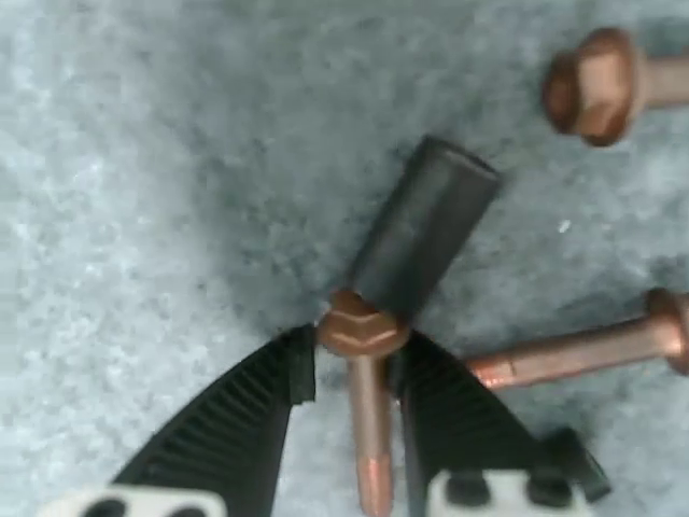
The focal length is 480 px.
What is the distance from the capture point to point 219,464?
8.5cm

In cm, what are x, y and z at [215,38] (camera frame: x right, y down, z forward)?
(-2.5, -4.3, 9.4)

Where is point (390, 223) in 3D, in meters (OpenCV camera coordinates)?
(0.009, -0.007, 0.096)

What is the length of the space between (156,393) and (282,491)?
49 mm

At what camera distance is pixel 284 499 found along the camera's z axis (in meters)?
0.146

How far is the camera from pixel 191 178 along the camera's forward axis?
4.15 inches

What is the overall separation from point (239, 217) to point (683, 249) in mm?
103

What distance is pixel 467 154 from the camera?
9.4cm

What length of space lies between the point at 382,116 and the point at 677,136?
63 millimetres

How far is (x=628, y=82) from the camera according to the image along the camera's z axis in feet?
0.275

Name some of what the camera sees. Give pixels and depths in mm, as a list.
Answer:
- grey carpet (129, 163): 104 mm
- loose sleeve (427, 231): 94 mm
- bolt (367, 415): 119 mm

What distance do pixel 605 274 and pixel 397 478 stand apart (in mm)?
81

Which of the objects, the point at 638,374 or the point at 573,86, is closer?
the point at 573,86

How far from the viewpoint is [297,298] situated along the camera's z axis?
118mm

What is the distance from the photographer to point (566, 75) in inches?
3.44

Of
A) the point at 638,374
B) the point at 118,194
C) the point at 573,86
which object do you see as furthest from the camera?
the point at 638,374

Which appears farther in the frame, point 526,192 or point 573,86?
point 526,192

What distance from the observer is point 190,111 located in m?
0.100
